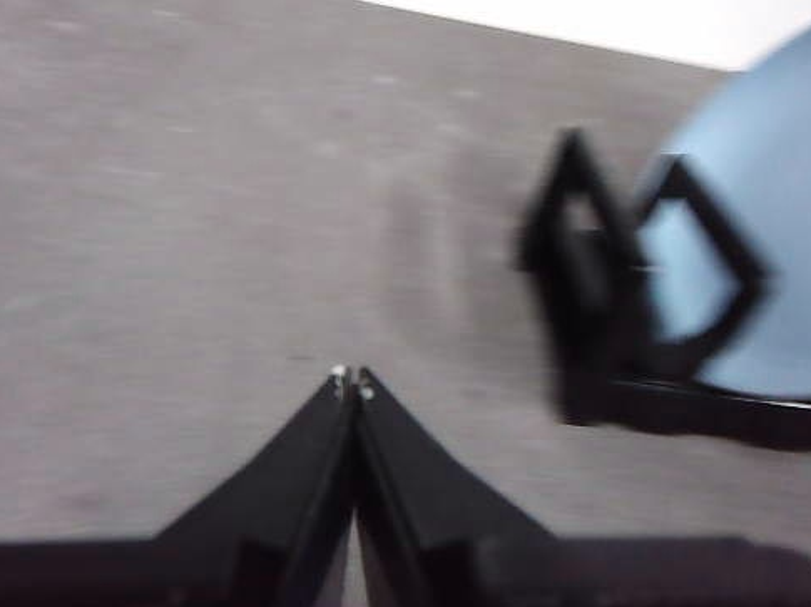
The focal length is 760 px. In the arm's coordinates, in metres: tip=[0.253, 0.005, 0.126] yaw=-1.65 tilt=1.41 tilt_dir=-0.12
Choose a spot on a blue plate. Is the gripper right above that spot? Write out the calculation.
Blue plate: at (783, 231)
Where the gripper would land: below the picture
Offset right in the picture ≈ 0.212 m
Offset up in the picture ≈ 0.205 m
Picture right, in the arm's axes = (cos(yaw), sin(yaw)) = (cos(-1.65), sin(-1.65)) = (-0.079, -0.997)
Picture up, in the arm's axes = (-sin(yaw), cos(yaw)) = (0.997, -0.079)
Move = offset right × picture right + offset up × picture up = 0.212 × (-0.079, -0.997) + 0.205 × (0.997, -0.079) = (0.188, -0.228) m
New position = tip + move = (0.253, 0.005) + (0.188, -0.228) = (0.441, -0.223) m
Distance to move = √(0.188² + (-0.228)²) = 0.296 m
Lined up (within 0.02 m)? 0.296 ≥ 0.02, so no
